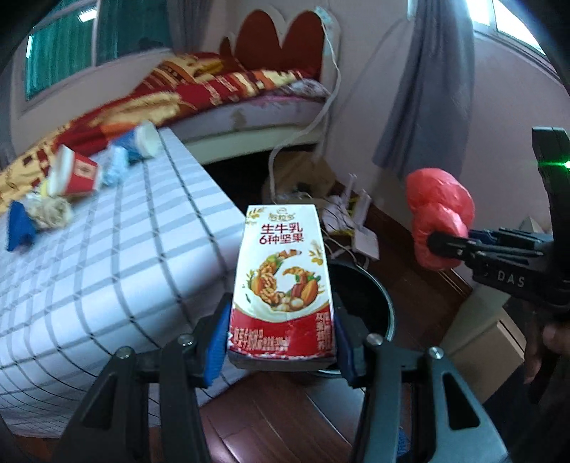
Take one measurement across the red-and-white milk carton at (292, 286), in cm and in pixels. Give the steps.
Real size ≈ 5.0 cm
Opposite edges: (234, 288), (330, 286)
Apparent size = √((330 - 234)² + (288 - 286)²) = 96 px
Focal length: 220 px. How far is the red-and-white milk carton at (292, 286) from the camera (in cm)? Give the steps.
Depth = focal length · real size / apparent size = 220 · 5.0 / 96 = 11.5 cm
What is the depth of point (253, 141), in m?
0.77
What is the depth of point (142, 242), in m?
0.17
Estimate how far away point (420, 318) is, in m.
0.59
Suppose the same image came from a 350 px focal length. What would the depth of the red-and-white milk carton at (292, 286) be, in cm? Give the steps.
Depth = focal length · real size / apparent size = 350 · 5.0 / 96 = 18.2 cm
